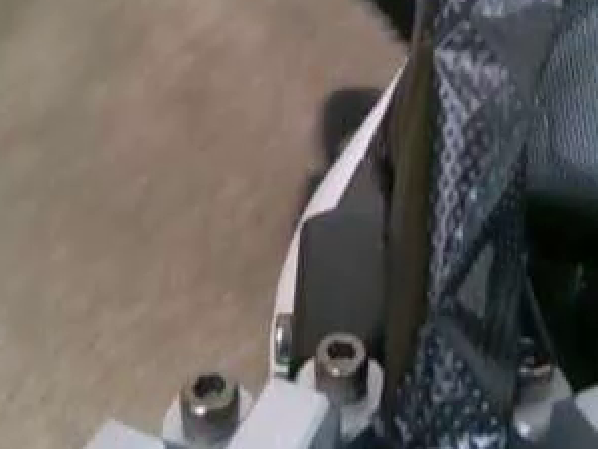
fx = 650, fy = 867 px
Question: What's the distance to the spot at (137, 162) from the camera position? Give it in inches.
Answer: 13.9

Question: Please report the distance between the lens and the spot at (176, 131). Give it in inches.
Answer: 14.4

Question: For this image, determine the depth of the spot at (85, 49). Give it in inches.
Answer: 13.6

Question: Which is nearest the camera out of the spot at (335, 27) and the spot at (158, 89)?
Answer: spot at (158, 89)

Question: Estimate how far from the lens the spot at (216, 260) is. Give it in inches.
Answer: 14.5

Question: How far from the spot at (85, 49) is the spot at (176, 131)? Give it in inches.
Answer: 2.2

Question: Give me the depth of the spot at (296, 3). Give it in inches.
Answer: 16.5

